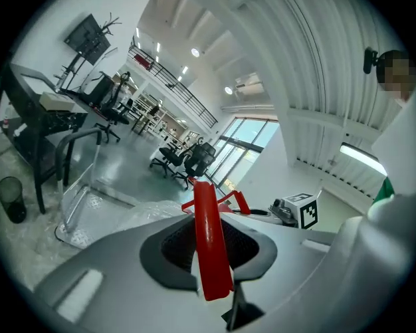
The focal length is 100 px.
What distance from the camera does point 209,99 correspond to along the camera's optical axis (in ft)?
20.092

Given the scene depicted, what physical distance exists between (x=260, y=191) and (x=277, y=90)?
2.874 meters

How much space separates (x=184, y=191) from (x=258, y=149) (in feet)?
12.045

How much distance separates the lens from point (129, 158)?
5.018ft

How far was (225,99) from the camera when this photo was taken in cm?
631.9

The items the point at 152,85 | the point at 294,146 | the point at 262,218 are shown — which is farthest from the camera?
the point at 152,85

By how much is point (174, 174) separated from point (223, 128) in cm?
514.5

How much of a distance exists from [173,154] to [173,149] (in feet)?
0.720

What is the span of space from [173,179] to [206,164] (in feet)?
2.724

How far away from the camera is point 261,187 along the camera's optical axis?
10.134 ft

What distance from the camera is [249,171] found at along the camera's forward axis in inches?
144.08

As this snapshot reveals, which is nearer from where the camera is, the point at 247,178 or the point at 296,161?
the point at 296,161

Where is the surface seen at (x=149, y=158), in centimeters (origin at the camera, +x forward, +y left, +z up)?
(226.9, 143.9, 21.0)

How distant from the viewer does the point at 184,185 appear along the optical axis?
243.3 centimetres

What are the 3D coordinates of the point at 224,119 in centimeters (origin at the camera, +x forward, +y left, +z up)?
(673.1, -117.3, 338.9)

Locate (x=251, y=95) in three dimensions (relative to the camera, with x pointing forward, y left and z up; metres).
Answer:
(4.677, -2.468, 4.007)

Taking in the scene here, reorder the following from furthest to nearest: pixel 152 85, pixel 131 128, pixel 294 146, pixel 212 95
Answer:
pixel 212 95 → pixel 152 85 → pixel 131 128 → pixel 294 146

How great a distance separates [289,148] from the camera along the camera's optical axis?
2.118 m

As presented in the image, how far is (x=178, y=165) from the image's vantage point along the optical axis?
2.159m

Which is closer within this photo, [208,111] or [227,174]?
[227,174]

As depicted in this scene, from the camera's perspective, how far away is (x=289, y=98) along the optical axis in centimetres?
125.4

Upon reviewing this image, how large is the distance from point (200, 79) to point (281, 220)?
297.56 inches

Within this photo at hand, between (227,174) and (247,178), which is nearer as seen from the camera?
(247,178)
